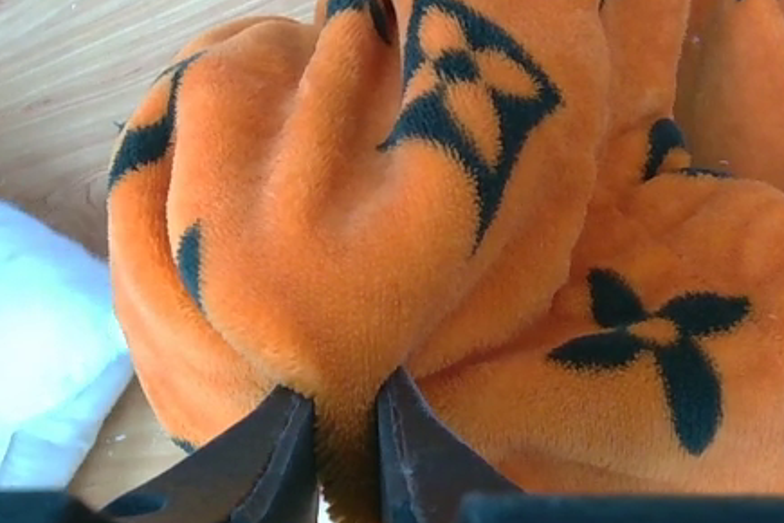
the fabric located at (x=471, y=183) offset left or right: right by 2.5 cm
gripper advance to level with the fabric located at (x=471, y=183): 2.6 cm
